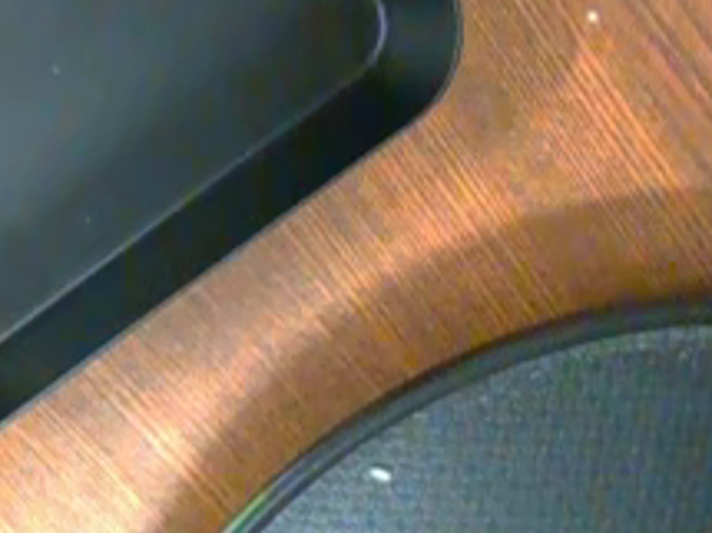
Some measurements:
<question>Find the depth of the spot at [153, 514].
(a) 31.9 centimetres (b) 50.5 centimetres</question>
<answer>a</answer>
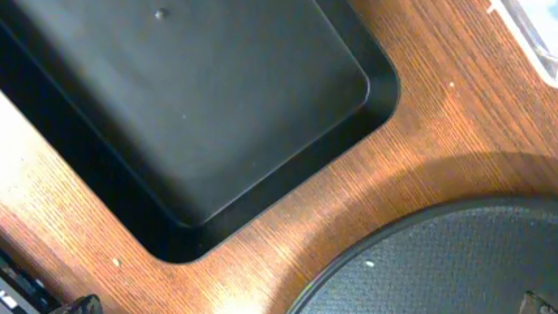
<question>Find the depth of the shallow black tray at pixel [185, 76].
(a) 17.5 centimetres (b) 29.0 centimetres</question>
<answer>b</answer>
